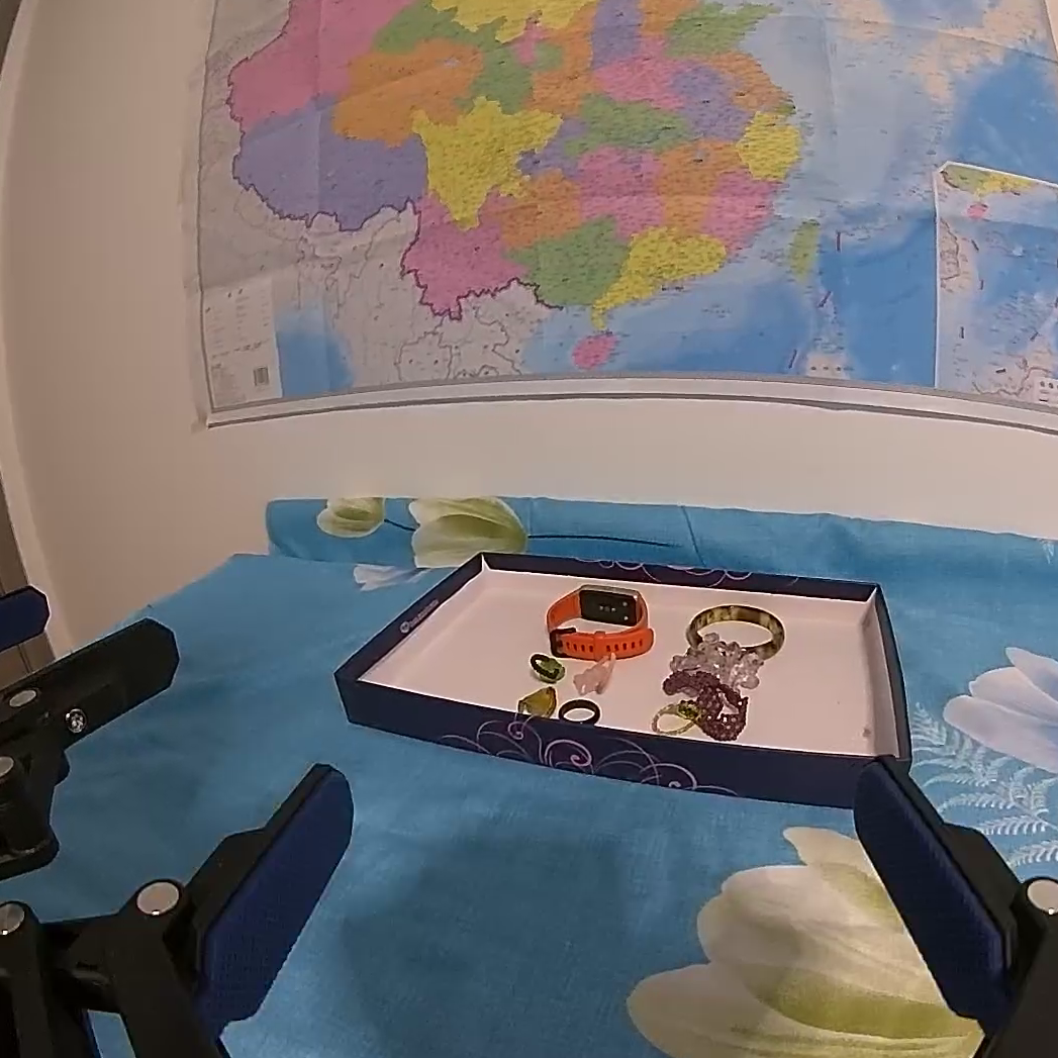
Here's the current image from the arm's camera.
Edge to edge, how wide is the orange watch? Answer in cm. No need to be exact. Write numbers in words.
Seven centimetres.

i need the depth for the map
Answer in cm. No need to be exact. Write numbers in words.
Thirty-seven centimetres.

In this picture, how far from the camera is the jewelry-filled box? Answer in cm. No need to be exact. Write numbers in words.
Thirty-five centimetres.

Which is further off, the orange watch or the blue flowered cloth?
The orange watch.

